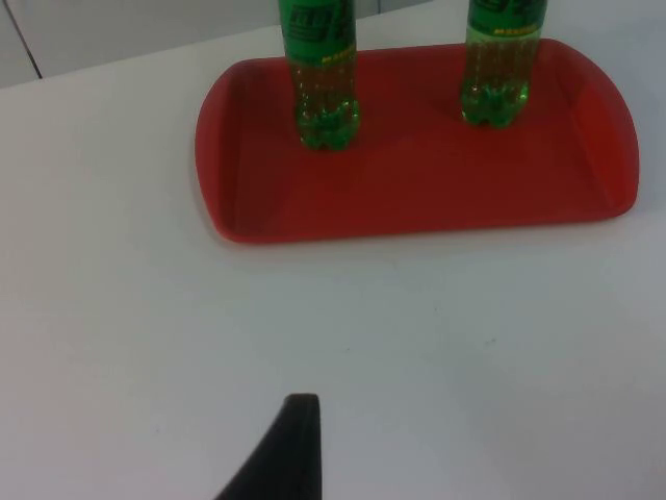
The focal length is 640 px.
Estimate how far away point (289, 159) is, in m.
0.58
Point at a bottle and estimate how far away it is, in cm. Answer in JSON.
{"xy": [317, 26], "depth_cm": 49.1}
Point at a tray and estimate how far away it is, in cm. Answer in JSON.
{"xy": [419, 171], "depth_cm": 56.5}
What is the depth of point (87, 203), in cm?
56.4
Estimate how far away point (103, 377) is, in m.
0.45
